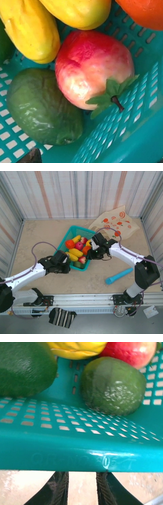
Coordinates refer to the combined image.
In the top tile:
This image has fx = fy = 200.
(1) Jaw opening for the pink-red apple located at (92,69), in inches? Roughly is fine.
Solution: 2 in
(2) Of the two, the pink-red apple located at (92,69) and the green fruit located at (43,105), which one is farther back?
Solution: the green fruit
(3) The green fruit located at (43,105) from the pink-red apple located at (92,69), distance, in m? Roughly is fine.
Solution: 0.05 m
